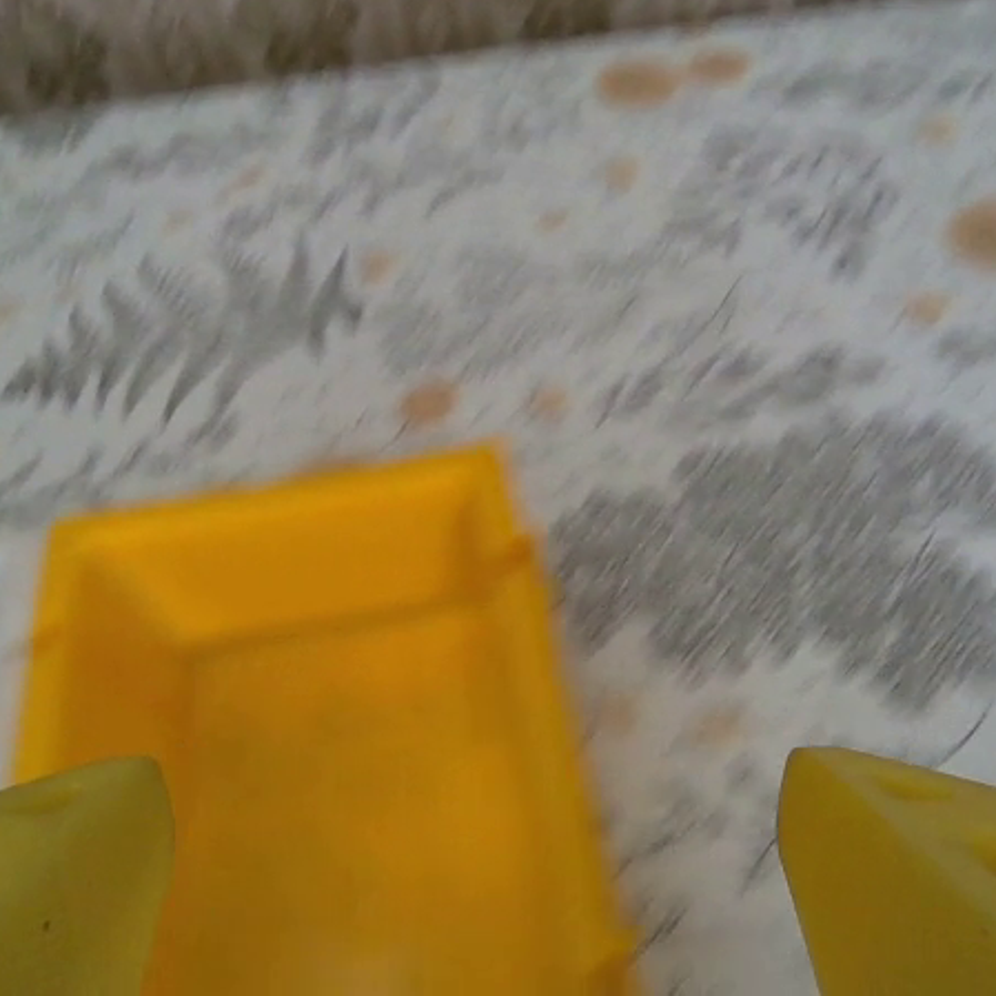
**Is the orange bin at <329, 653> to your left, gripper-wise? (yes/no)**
yes

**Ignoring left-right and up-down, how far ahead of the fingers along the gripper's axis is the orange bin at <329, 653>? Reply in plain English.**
The approach-axis offset between the TCP and the orange bin at <329, 653> is 156 millimeters.

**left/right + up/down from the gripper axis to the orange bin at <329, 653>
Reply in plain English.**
The in-plane displacement from the gripper axis to the orange bin at <329, 653> amounts to 43 millimeters left and 100 millimeters down.

